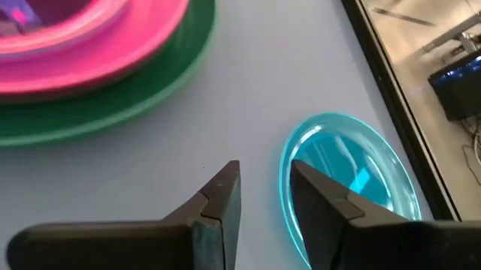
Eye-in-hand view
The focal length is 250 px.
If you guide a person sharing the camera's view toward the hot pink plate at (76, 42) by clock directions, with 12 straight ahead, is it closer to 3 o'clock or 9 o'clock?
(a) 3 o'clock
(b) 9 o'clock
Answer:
b
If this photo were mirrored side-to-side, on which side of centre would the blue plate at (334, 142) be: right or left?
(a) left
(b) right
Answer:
a
